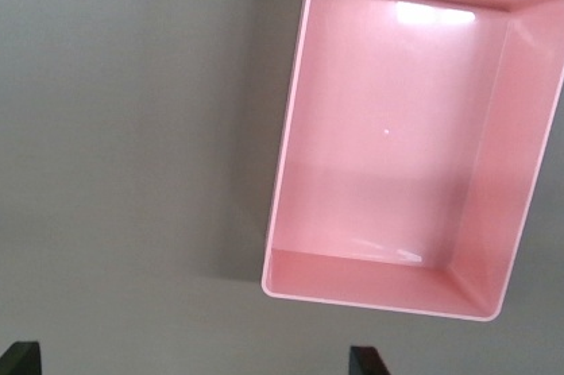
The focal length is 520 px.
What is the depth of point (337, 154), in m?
0.576
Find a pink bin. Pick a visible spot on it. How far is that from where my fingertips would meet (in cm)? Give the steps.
Where the fingertips would meet: pixel (199, 355), depth ~ 16.4 cm
Pink bin: pixel (429, 69), depth ~ 55.5 cm
Ahead = object depth - fingertip depth = 55.5 - 16.4 = 39.1 cm
Right of the fingertips ~ 21.9 cm
Down from the fingertips ~ -16.2 cm
Straight-line distance = sqrt(ahead**2 + right**2 + down**2) = sqrt(39.1**2 + 21.9**2 + (-16.2)**2) = 47.7 cm
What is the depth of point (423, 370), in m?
0.637
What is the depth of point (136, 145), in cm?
57.4
